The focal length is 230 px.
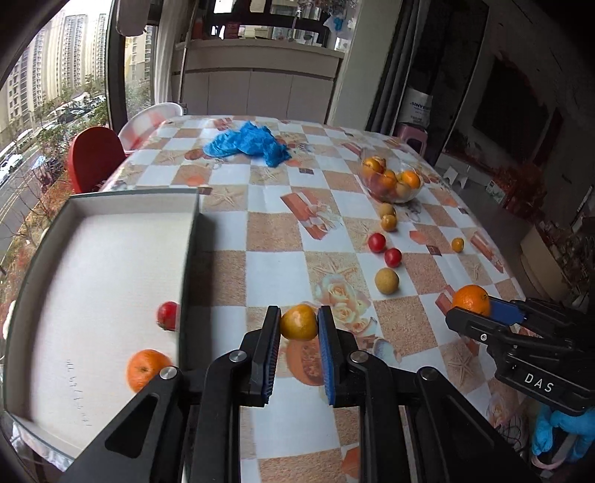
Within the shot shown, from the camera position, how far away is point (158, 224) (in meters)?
0.240

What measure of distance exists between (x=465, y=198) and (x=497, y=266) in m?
2.164

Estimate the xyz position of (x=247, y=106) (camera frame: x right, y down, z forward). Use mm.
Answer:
(-368, -1034, 1343)

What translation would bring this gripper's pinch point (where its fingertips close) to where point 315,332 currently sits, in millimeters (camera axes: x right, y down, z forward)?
(8, 5, -18)

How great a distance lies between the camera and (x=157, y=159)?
0.341 m

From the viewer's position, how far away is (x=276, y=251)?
0.818 feet

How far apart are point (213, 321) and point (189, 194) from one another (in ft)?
0.505

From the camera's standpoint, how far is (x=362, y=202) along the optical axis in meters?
0.349

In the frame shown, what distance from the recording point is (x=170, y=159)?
349 mm

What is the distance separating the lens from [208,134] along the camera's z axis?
17.41 inches

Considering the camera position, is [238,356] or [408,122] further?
[408,122]

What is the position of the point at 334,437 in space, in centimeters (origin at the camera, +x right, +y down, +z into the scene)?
(2.7, 14.2, 13.4)

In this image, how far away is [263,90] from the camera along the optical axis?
126.5 centimetres

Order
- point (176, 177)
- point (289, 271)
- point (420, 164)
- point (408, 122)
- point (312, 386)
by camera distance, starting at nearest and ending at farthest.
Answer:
point (312, 386) → point (289, 271) → point (176, 177) → point (420, 164) → point (408, 122)

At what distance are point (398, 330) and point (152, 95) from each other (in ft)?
6.244

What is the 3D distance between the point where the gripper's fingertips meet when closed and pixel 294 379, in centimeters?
7.3

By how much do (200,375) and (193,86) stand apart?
1719mm

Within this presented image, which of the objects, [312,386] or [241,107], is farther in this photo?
[241,107]

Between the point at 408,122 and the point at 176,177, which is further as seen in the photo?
the point at 408,122

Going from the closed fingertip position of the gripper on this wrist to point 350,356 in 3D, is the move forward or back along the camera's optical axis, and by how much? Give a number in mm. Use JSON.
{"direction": "back", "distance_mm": 51}

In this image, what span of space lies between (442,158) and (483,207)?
713mm

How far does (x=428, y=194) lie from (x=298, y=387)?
0.454 meters

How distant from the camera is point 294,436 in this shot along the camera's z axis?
0.432 feet

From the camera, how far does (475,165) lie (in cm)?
204.6

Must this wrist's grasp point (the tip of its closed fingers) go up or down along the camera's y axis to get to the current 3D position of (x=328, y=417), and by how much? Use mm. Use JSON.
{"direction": "down", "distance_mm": 93}

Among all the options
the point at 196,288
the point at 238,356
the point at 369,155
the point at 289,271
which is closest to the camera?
the point at 238,356

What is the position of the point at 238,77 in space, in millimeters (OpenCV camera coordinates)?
(-409, -1178, 1157)
